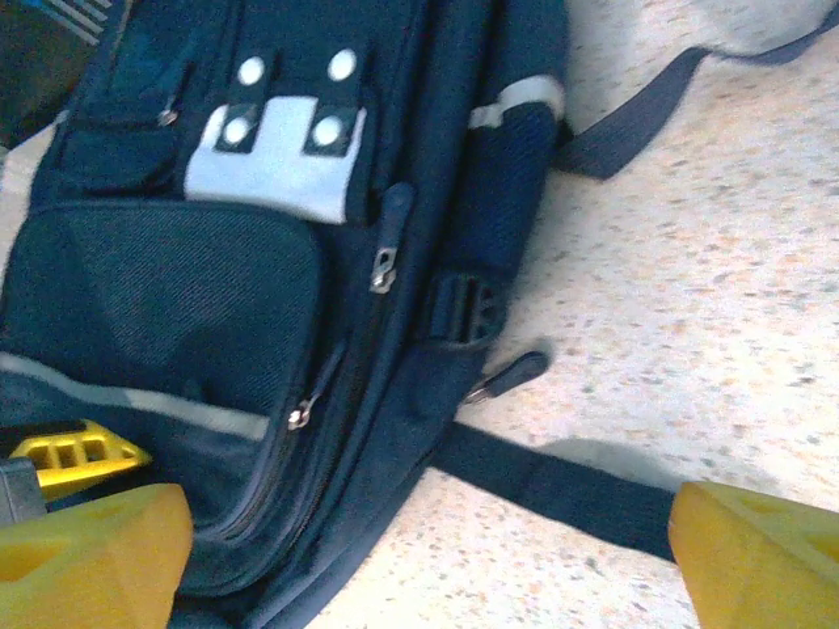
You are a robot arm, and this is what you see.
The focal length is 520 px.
For the next grasp on the large dark navy student bag seen at column 197, row 302, shift left or shift right? Use a full sentence. To line up with the large dark navy student bag seen at column 197, row 302, the gripper must shift left.
Along the gripper's forward direction, how far do the fingertips have left to the large dark navy student bag seen at column 197, row 302, in cm? Use a full sentence. Along the tool axis, the large dark navy student bag seen at column 197, row 302 sits beyond the tool tip by 14.5 centimeters.
